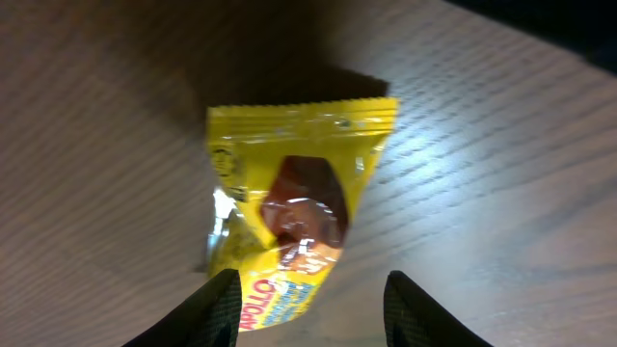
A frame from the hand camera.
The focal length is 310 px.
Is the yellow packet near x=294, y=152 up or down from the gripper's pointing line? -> up
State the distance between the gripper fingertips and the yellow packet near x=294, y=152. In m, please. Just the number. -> 0.041
